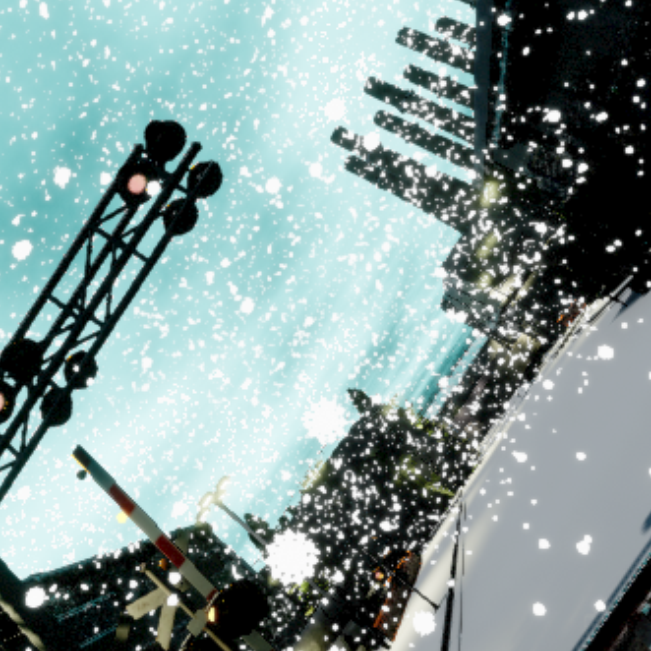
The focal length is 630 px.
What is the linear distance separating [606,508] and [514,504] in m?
11.8

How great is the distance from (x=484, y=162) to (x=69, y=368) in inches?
1351

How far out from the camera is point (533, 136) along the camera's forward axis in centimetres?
3623

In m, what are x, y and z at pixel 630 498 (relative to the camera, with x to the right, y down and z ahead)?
(4.44, 2.58, 10.53)

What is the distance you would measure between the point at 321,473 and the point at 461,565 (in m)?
43.9

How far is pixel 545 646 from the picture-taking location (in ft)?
31.8

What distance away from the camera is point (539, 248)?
75119 mm

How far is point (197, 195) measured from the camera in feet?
34.4

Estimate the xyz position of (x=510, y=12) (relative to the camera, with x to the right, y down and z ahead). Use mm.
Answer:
(6599, -11690, 24461)

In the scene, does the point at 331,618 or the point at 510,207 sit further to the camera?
the point at 510,207

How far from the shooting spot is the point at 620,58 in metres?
26.6

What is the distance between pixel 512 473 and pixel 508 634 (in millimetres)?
18991

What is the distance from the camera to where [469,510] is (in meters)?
40.7

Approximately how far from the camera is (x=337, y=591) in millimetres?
38815

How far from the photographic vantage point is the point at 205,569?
10.6 metres

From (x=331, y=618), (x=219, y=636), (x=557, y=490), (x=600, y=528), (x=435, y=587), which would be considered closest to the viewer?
(x=219, y=636)

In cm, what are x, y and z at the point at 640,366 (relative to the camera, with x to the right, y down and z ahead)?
(754, 97, 1720)

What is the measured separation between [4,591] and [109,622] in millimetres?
25787

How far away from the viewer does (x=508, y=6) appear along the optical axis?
24.4m

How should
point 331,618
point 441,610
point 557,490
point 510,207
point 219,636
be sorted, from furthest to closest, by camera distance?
1. point 510,207
2. point 331,618
3. point 441,610
4. point 557,490
5. point 219,636

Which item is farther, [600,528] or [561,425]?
[561,425]

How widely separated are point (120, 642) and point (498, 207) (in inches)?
2940
